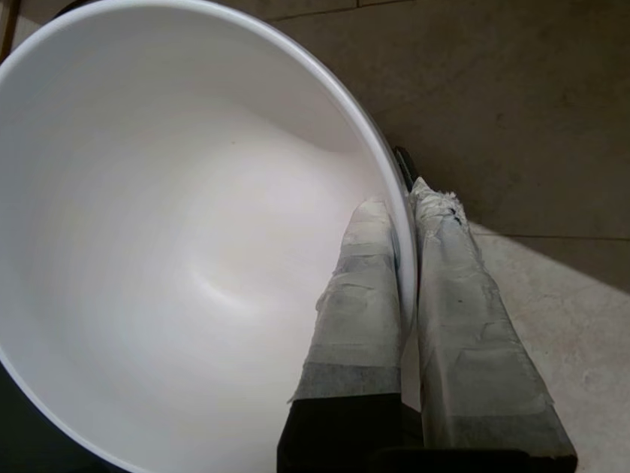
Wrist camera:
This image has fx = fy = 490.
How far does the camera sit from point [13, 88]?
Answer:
12 centimeters
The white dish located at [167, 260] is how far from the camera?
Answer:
17 centimeters
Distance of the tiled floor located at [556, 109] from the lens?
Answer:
61 centimeters
